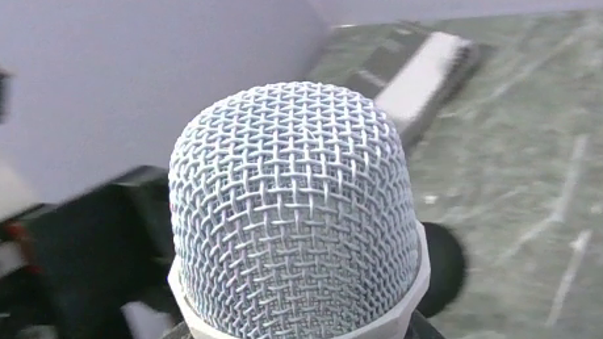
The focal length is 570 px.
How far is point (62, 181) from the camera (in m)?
0.696
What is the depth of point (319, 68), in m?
0.897
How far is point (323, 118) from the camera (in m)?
0.094
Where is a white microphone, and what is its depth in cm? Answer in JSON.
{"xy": [300, 270], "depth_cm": 9.3}
